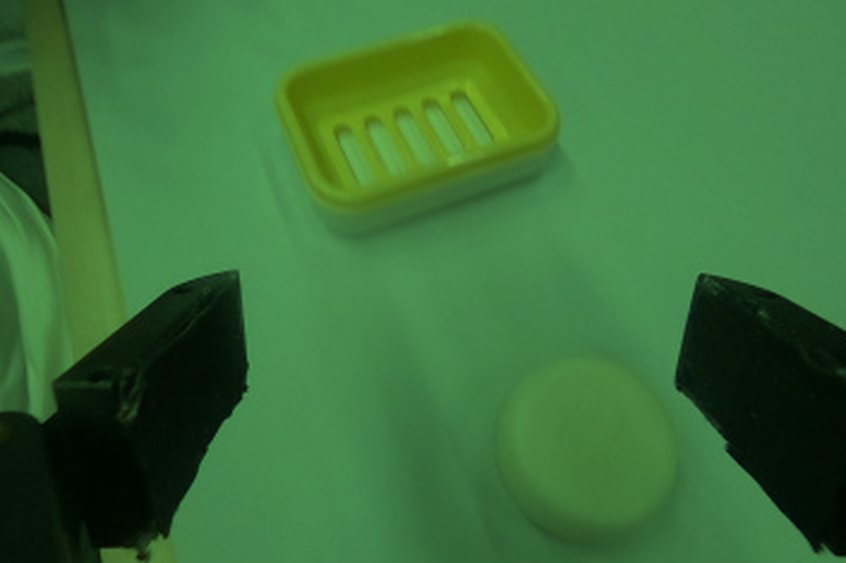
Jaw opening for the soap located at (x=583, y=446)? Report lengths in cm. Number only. 6.6
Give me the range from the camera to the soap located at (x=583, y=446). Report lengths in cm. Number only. 18.6
